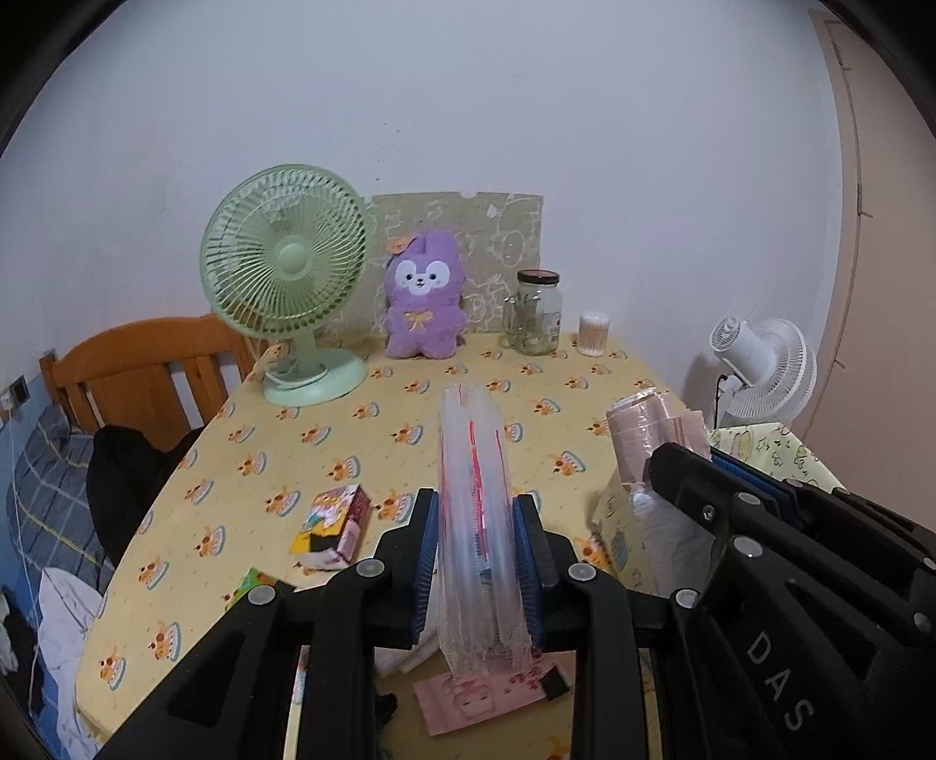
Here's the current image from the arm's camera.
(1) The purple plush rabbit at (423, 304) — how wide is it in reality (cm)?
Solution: It's about 12.4cm across.
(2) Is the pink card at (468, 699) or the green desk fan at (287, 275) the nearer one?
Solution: Looks like the pink card.
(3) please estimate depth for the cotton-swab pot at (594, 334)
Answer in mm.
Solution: It's roughly 605mm from the lens.
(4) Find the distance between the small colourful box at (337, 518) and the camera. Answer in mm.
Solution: Maybe 262mm.
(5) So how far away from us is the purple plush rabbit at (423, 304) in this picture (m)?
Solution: 0.564m from the camera.
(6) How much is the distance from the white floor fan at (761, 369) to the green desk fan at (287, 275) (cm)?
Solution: 88.1cm or so.
